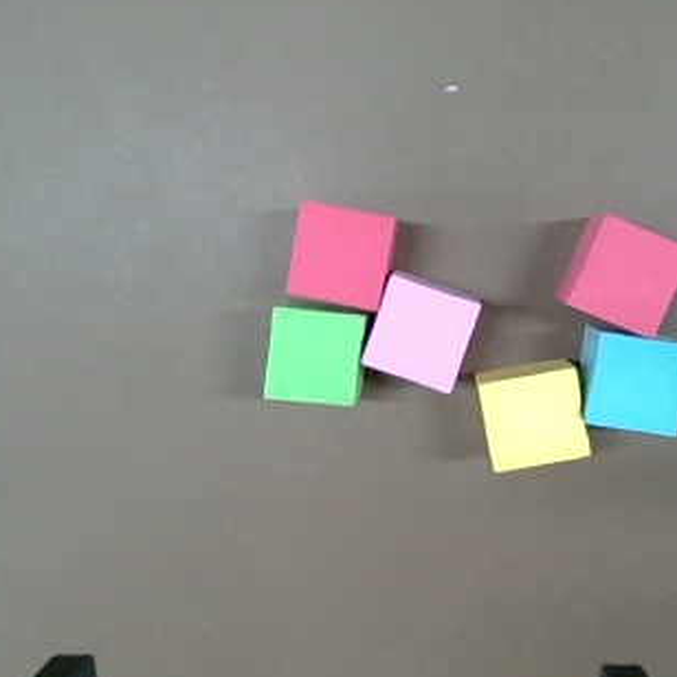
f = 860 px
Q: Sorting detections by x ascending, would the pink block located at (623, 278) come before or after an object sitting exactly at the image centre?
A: after
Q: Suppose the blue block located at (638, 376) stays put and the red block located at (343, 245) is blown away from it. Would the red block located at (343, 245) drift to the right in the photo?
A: no
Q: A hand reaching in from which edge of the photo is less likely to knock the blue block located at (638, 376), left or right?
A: left
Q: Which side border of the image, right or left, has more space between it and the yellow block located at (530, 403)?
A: left
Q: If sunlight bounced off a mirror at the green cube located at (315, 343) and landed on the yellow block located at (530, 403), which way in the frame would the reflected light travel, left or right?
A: right
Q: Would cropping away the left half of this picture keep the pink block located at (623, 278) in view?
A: yes
